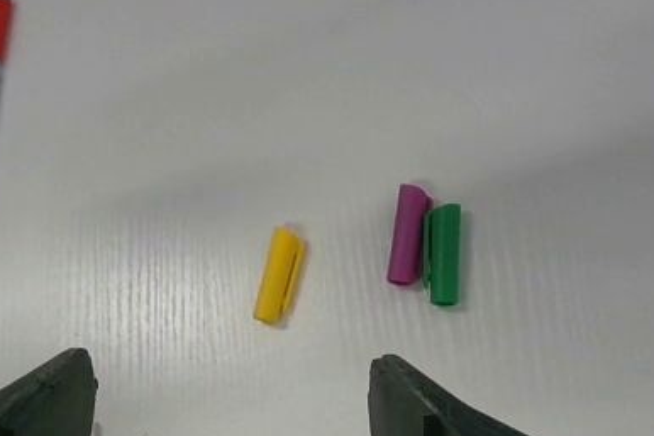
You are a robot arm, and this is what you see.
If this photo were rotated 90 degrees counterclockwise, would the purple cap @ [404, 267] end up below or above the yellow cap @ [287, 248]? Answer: Above.
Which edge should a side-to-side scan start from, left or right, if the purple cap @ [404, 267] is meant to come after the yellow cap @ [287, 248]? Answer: Left.
